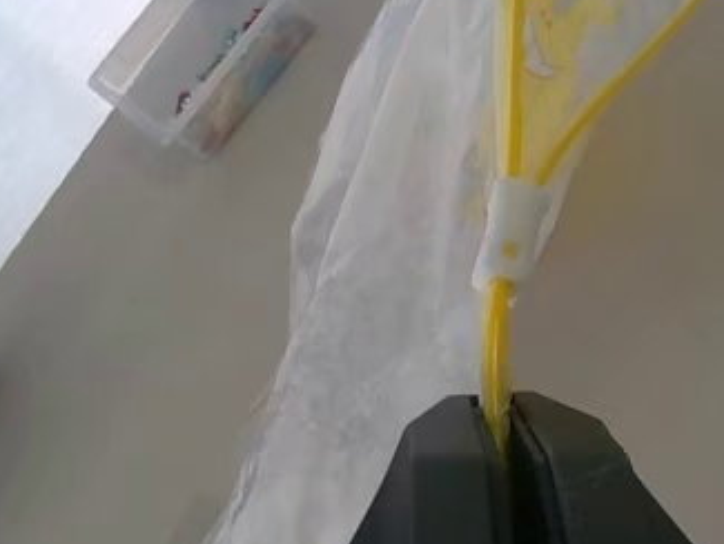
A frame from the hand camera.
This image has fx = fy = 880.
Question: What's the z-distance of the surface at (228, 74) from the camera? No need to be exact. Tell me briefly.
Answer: Close to 44 cm.

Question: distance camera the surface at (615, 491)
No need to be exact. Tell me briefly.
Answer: Maybe 7 cm.

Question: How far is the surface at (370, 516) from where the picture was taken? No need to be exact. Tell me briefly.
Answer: Approximately 7 cm.

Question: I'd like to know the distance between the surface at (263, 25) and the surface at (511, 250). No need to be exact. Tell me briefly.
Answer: 36 cm

